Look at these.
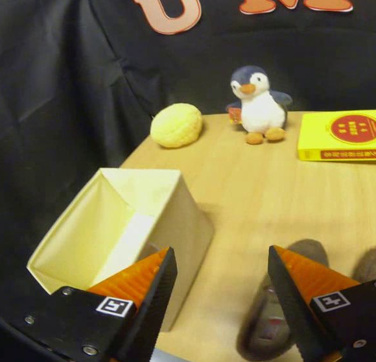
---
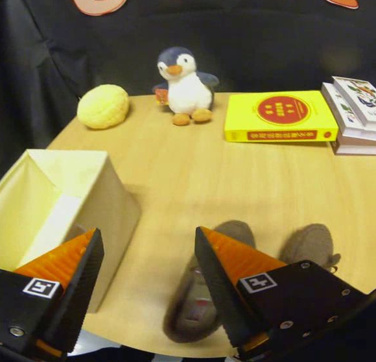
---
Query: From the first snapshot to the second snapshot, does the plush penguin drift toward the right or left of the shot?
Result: left
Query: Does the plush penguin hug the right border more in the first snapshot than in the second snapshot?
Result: yes
